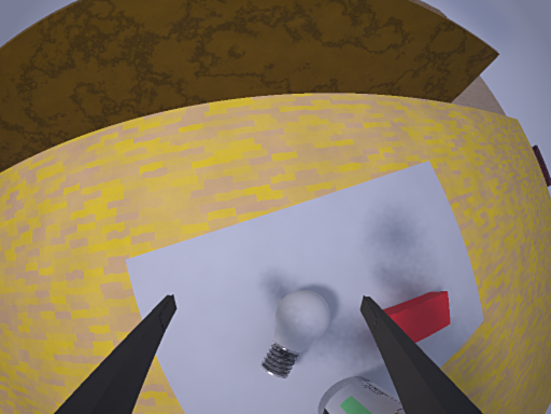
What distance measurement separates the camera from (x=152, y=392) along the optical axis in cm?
15.2

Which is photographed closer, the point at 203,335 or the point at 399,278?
the point at 203,335

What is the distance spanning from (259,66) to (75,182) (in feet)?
1.536

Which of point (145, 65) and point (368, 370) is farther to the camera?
point (145, 65)

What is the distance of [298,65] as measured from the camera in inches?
20.16

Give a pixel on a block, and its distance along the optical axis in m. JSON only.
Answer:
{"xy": [422, 315], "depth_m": 0.185}

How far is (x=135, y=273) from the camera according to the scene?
18.7 centimetres

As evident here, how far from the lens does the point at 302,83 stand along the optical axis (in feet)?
1.913

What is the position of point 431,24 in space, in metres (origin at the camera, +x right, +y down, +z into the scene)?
(0.418, -0.491, 0.385)

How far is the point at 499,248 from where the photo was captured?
10.64 inches

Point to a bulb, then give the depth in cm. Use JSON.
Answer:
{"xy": [295, 330], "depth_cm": 15.7}

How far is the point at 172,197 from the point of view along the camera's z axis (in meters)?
0.216

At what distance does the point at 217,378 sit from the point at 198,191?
18.3 cm

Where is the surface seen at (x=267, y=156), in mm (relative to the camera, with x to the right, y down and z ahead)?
(-9, -54, 245)

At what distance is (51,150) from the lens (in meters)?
0.205

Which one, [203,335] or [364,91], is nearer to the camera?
[203,335]

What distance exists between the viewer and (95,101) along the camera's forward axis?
0.405 m

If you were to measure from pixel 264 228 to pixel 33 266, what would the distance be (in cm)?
28.6

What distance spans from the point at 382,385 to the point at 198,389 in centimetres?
19.4
